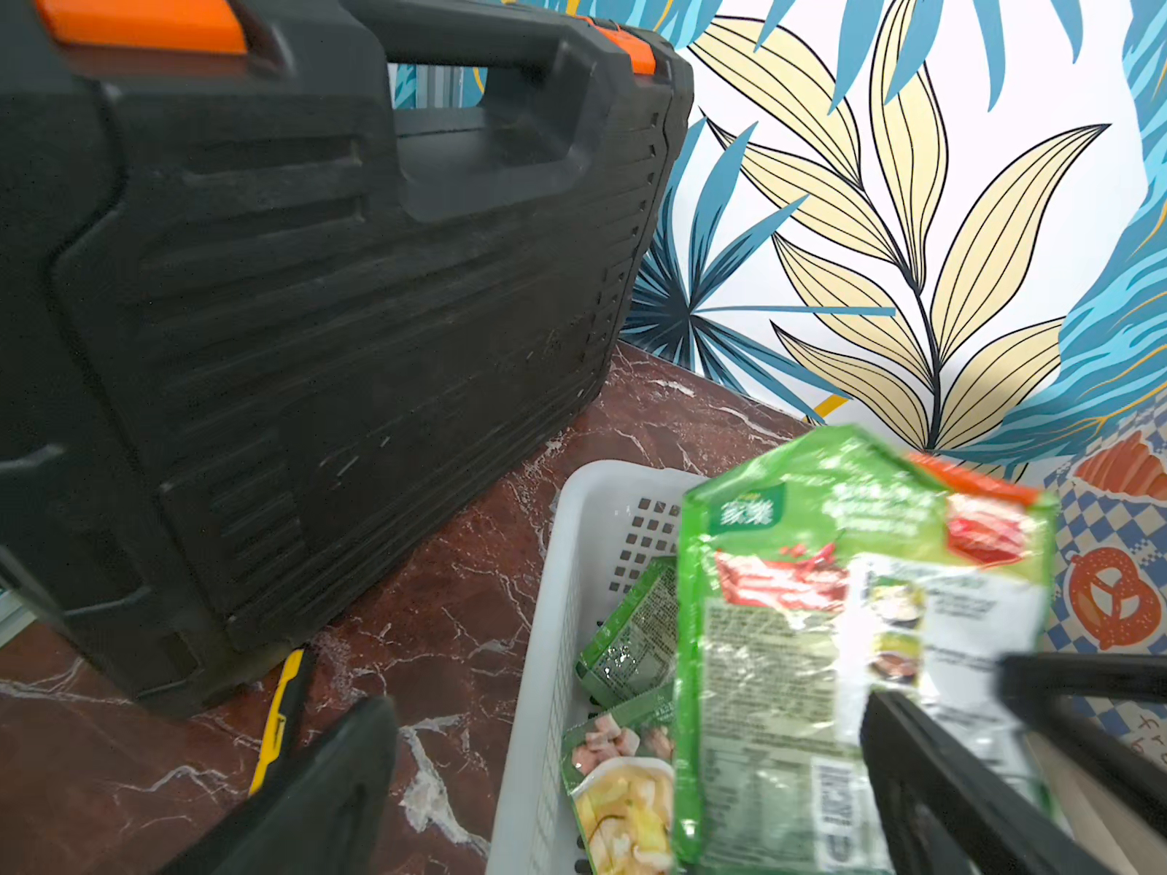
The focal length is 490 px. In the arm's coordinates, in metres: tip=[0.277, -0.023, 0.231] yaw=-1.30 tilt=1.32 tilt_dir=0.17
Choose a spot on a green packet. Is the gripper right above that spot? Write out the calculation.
Green packet: pixel (865, 566)
Where the gripper would land: (514, 842)
Offset right in the image ~ 0.097 m
Offset up in the image ~ 0.064 m
Image right, in the arm's axes = (cos(yaw), sin(yaw)) = (cos(-1.30), sin(-1.30)) = (0.267, -0.964)
Image up, in the arm's axes = (-sin(yaw), cos(yaw)) = (0.964, 0.267)
Move = offset right * image right + offset up * image up = 0.097 * (0.267, -0.964) + 0.064 * (0.964, 0.267) = (0.088, -0.076) m
Goal = tip + move = (0.277, -0.023) + (0.088, -0.076) = (0.365, -0.099) m
Distance to move = sqrt(0.088**2 + (-0.076)**2) = 0.116 m
Lined up (within 0.02 m)? 0.116 >= 0.02, so no
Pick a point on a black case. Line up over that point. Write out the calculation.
Black case: pixel (281, 299)
Where the gripper would land: (514, 842)
Offset right in the image ~ -0.112 m
Offset up in the image ~ 0.106 m
Image right, in the arm's axes = (cos(yaw), sin(yaw)) = (cos(-1.30), sin(-1.30)) = (0.267, -0.964)
Image up, in the arm's axes = (-sin(yaw), cos(yaw)) = (0.964, 0.267)
Move = offset right * image right + offset up * image up = -0.112 * (0.267, -0.964) + 0.106 * (0.964, 0.267) = (0.072, 0.136) m
Goal = tip + move = (0.277, -0.023) + (0.072, 0.136) = (0.349, 0.113) m
Distance to move = sqrt(0.072**2 + 0.136**2) = 0.154 m
Lined up before moving (within 0.02 m)? 0.154 >= 0.02, so no
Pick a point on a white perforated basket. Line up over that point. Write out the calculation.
White perforated basket: pixel (617, 518)
Where the gripper would land: (514, 842)
Offset right in the image ~ 0.044 m
Offset up in the image ~ 0.161 m
Image right, in the arm's axes = (cos(yaw), sin(yaw)) = (cos(-1.30), sin(-1.30)) = (0.267, -0.964)
Image up, in the arm's axes = (-sin(yaw), cos(yaw)) = (0.964, 0.267)
Move = offset right * image right + offset up * image up = 0.044 * (0.267, -0.964) + 0.161 * (0.964, 0.267) = (0.167, 0.001) m
Goal = tip + move = (0.277, -0.023) + (0.167, 0.001) = (0.444, -0.022) m
Distance to move = sqrt(0.167**2 + 0.001**2) = 0.167 m
Lined up before moving (within 0.02 m)? 0.167 >= 0.02, so no
